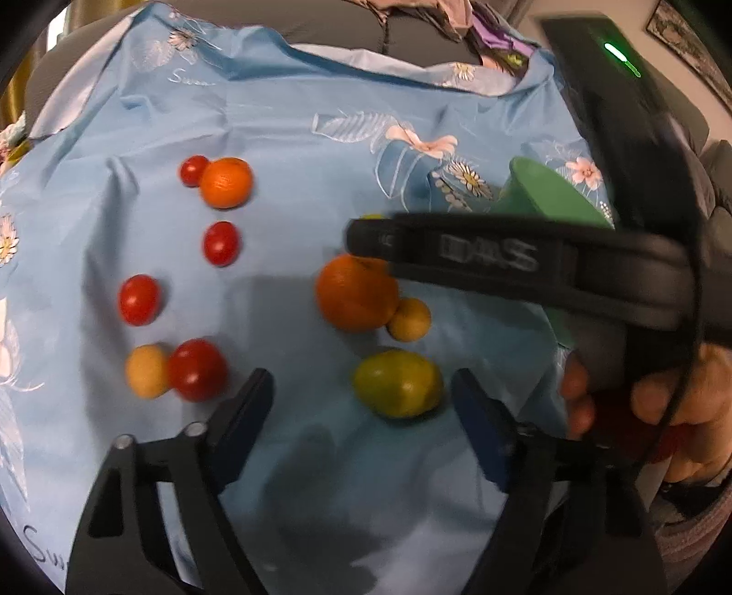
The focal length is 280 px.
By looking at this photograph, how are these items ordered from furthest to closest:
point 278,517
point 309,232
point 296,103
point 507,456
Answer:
1. point 296,103
2. point 309,232
3. point 278,517
4. point 507,456

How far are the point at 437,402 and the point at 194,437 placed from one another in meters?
0.111

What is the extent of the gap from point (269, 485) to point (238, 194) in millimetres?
181

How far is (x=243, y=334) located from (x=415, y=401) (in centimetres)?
9.8

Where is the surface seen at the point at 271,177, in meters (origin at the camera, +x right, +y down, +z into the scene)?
(-0.081, -0.103, 0.212)

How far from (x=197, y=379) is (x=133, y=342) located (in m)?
0.057

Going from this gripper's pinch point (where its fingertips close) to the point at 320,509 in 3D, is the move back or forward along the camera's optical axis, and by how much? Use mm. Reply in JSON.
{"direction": "back", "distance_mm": 27}

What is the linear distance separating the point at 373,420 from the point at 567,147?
2.610 ft

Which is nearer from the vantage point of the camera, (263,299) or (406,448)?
(406,448)

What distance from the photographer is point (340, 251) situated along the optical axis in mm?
193

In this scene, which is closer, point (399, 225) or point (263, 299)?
point (399, 225)

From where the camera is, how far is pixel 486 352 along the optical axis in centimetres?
17.0

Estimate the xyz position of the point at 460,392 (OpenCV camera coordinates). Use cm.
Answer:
(3.7, 3.7, 10.3)

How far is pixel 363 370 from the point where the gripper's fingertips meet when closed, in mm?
2

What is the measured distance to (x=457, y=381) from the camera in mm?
107

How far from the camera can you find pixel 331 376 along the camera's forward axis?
5.73 inches

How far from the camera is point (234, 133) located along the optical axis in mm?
197

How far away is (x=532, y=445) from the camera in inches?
2.47

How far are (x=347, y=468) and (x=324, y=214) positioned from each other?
0.569ft

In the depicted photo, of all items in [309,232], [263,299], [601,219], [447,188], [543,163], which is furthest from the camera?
[543,163]

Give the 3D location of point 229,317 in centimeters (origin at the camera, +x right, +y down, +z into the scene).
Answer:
(-7.9, 1.0, 14.7)

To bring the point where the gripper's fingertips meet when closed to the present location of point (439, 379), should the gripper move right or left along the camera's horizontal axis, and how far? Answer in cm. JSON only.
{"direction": "right", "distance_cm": 3.6}

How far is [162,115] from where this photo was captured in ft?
0.677

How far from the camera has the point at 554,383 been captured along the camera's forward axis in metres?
0.155

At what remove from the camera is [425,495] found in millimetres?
112

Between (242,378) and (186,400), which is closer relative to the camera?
(186,400)

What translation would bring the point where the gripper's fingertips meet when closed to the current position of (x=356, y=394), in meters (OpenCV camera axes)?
(-0.005, 0.016, 0.013)
